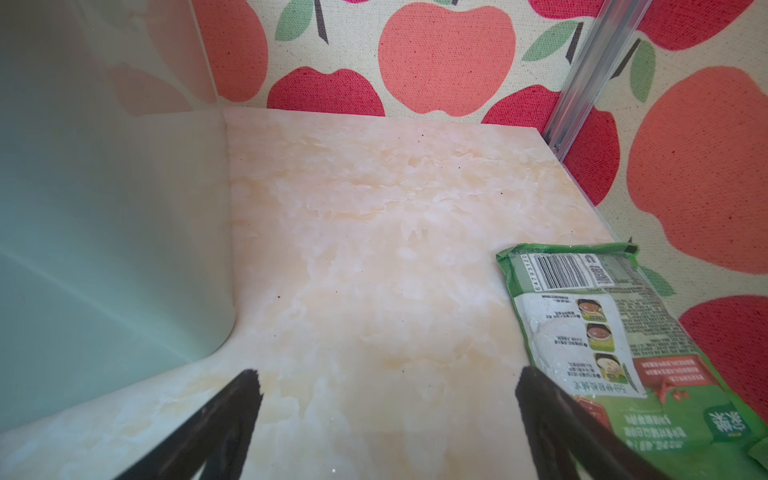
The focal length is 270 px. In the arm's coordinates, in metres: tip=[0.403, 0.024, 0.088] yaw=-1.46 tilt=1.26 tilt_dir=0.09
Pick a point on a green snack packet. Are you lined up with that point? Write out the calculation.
Green snack packet: at (606, 342)
Going straight down, the gripper lands at: (376, 432)
Offset right in the image ≈ 0.151 m
Offset up in the image ≈ 0.045 m
Image right, in the arm's axes = (cos(yaw), sin(yaw)) = (cos(-1.46), sin(-1.46)) = (0.111, -0.994)
Image up, in the arm's axes = (-sin(yaw), cos(yaw)) = (0.994, 0.111)
Move = offset right × image right + offset up × image up = 0.151 × (0.111, -0.994) + 0.045 × (0.994, 0.111) = (0.061, -0.145) m
Goal = tip + move = (0.403, 0.024) + (0.061, -0.145) = (0.464, -0.121) m
Length of the move = √(0.061² + (-0.145)²) = 0.157 m
Lined up (within 0.02 m)? 0.157 ≥ 0.02, so no
